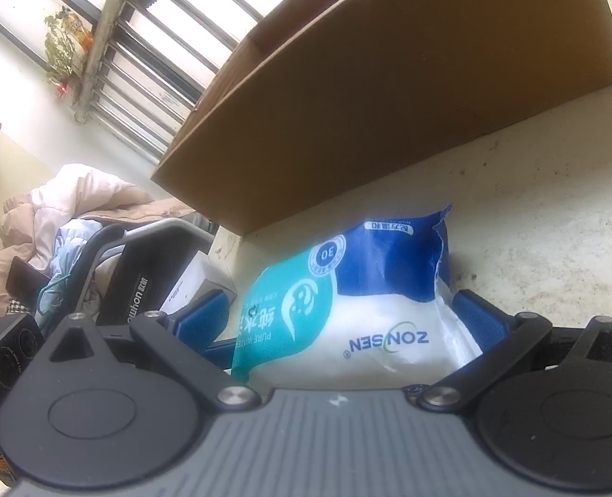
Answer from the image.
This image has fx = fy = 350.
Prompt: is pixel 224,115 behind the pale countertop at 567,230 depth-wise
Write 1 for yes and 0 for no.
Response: 1

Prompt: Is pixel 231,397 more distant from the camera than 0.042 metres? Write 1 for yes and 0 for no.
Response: 1

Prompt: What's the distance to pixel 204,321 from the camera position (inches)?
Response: Approximately 4.8 inches.

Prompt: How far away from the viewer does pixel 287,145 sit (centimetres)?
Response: I'd estimate 24.8 centimetres.

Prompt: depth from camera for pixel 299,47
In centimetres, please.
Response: About 17.5 centimetres from the camera.

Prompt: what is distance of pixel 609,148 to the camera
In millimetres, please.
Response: Approximately 123 millimetres.

